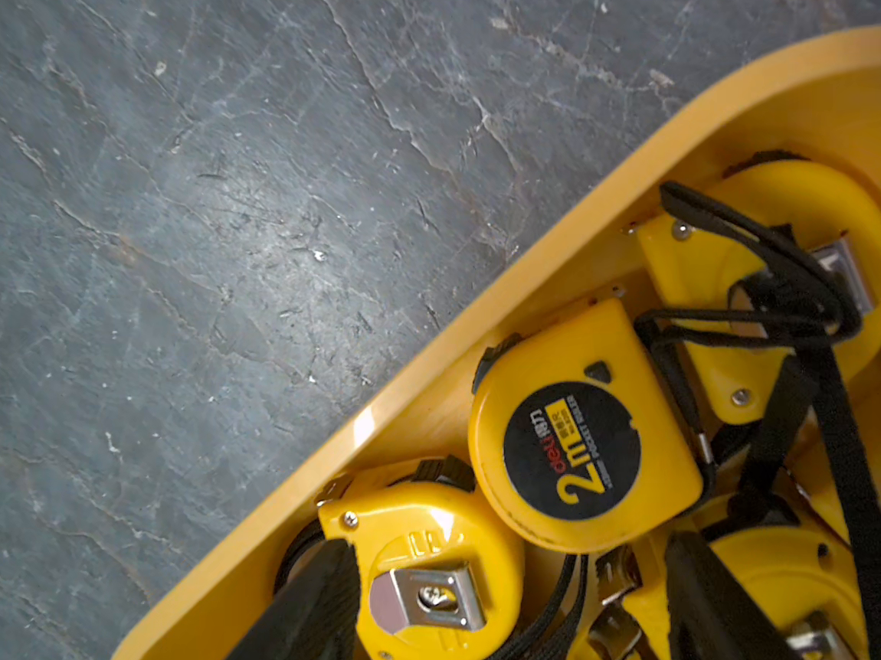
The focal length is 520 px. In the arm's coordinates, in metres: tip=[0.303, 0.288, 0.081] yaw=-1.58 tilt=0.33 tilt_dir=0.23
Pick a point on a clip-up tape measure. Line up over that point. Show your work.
Clip-up tape measure: at (427, 582)
Going straight down, the gripper lands at: (523, 472)
Error right in the image ≈ -0.027 m
Error up in the image ≈ -0.034 m
Image right, in the arm's axes = (cos(yaw), sin(yaw)) = (cos(-1.58), sin(-1.58)) = (-0.009, -1.000)
Image up, in the arm's axes = (-sin(yaw), cos(yaw)) = (1.000, -0.009)
Move = error right * image right + error up * image up = -0.027 * (-0.009, -1.000) + (-0.034) * (1.000, -0.009) = (-0.034, 0.027) m
Target = tip + move = (0.303, 0.288) + (-0.034, 0.027) = (0.269, 0.315) m
Length of the move = sqrt((-0.034)^2 + 0.027^2) = 0.043 m
Lined up to begin with (within 0.02 m)? 0.043 >= 0.02, so no
